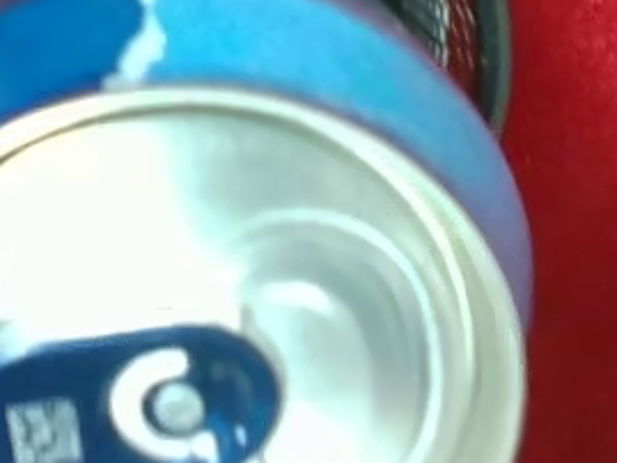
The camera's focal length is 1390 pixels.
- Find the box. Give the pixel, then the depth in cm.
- box not visible
- What distance is point (x=274, y=69) from the camera at?
- 10.6 centimeters
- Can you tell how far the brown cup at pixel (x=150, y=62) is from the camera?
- not in frame
- What's the depth to point (x=540, y=17)?
- 29.0 centimeters
